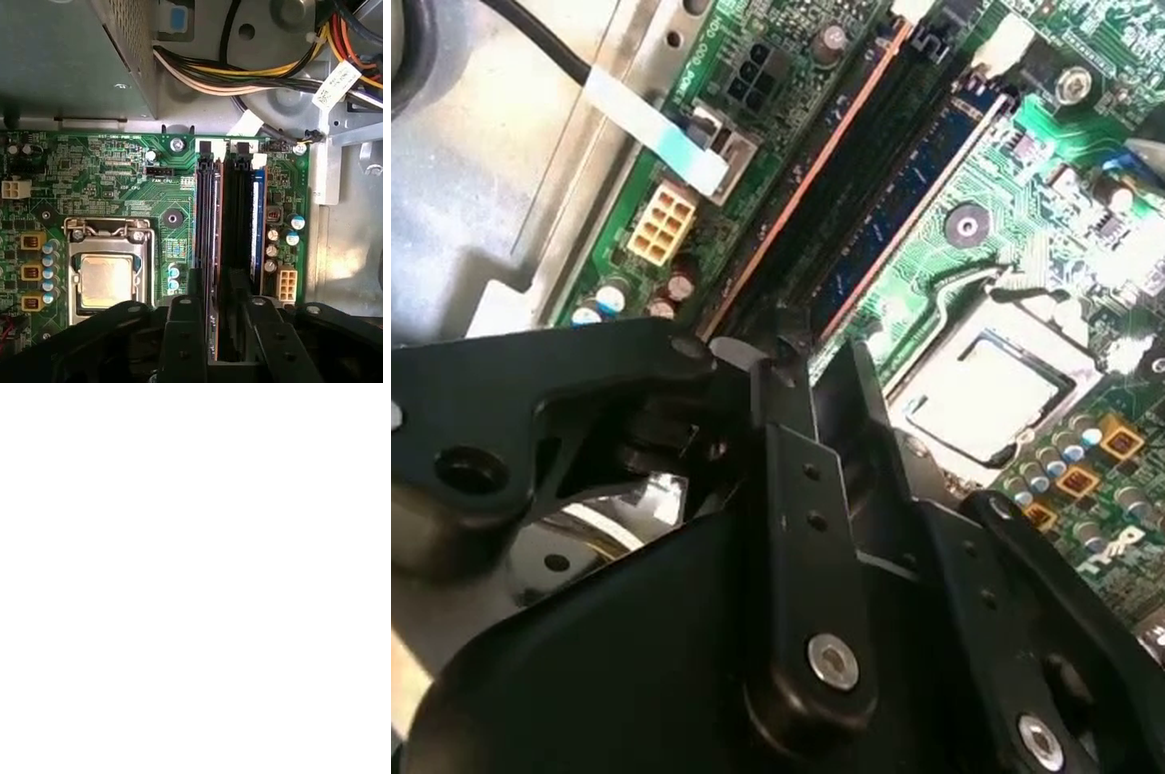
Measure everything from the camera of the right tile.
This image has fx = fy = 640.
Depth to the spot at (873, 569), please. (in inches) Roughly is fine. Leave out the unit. 3
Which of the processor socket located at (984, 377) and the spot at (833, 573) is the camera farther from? processor socket located at (984, 377)
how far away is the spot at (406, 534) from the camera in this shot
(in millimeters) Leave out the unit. 64
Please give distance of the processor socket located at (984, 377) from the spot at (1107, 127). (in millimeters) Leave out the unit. 71
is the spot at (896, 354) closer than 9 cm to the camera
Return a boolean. False
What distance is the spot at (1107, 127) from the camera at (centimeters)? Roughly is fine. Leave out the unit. 15
